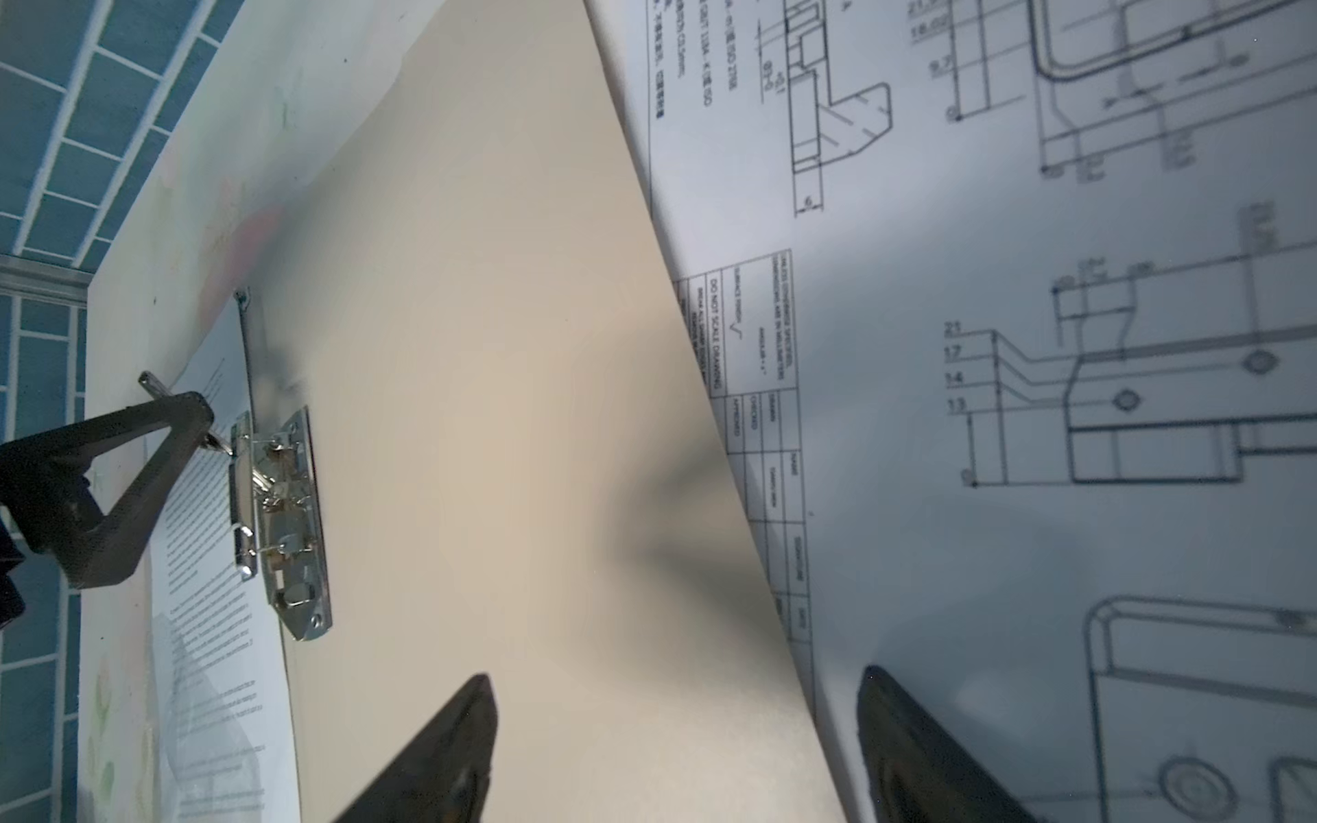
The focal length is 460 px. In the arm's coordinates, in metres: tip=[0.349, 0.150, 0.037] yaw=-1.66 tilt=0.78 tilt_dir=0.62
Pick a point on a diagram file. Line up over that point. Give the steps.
Diagram file: pixel (1069, 357)
Spot straight below the gripper: (713, 653)
Gap right in the image: about 0.071 m
Gap up in the image: about 0.061 m
Image right, in the arm's axes = (cos(yaw), sin(yaw)) = (cos(-1.66), sin(-1.66)) = (-0.089, -0.996)
Image up, in the arm's axes = (-sin(yaw), cos(yaw)) = (0.996, -0.089)
Move = gap right * image right + gap up * image up = 0.071 * (-0.089, -0.996) + 0.061 * (0.996, -0.089) = (0.054, -0.076) m
Goal = tip + move = (0.349, 0.150) + (0.054, -0.076) = (0.403, 0.074) m
Length of the move = sqrt(0.054^2 + (-0.076)^2) = 0.093 m
Lined up to begin with (within 0.02 m)? 0.093 >= 0.02, so no
